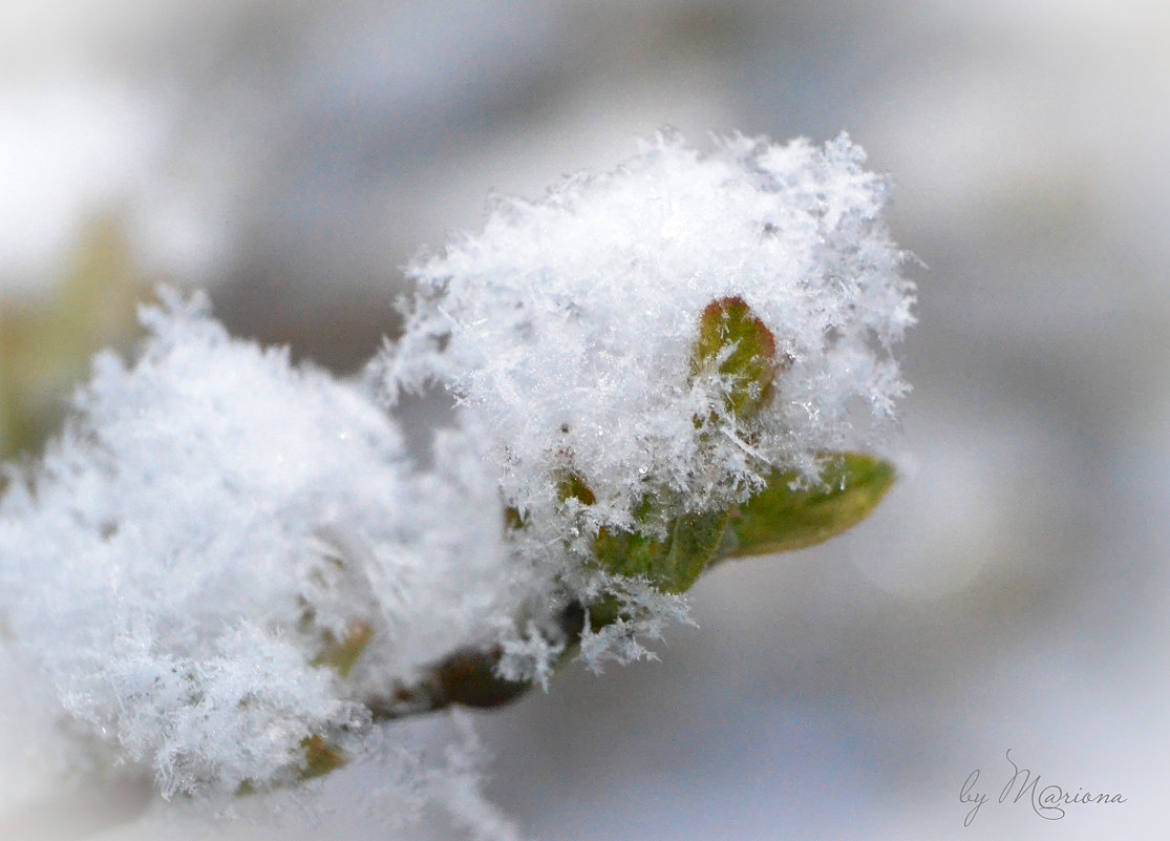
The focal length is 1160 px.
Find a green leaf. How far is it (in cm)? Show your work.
Pixel: (809, 507)
Edges: (722, 547), (893, 469)
Size in pixels = √((893 − 722)² + (547 − 469)²) = 188 px
Actual size ≈ 1.1 cm
Distance = focal length × actual size / size in pixels = 1160 × 1.1 / 188 = 6.8 cm
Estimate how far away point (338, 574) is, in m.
0.079
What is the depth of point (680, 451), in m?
0.058
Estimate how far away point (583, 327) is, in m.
0.063
